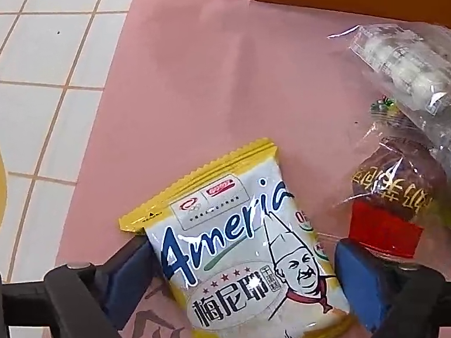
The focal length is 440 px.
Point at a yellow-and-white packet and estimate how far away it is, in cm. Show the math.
Position in the image: (253, 251)
Edges: (178, 303), (313, 228)
Apparent size = √((313 − 178)² + (303 − 228)²) = 154 px
Real size ≈ 5.1 cm
Distance = focal length × real size / apparent size = 440 × 5.1 / 154 = 14.6 cm
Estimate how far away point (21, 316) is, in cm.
8.4
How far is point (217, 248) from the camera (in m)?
0.141
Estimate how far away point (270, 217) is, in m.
0.145
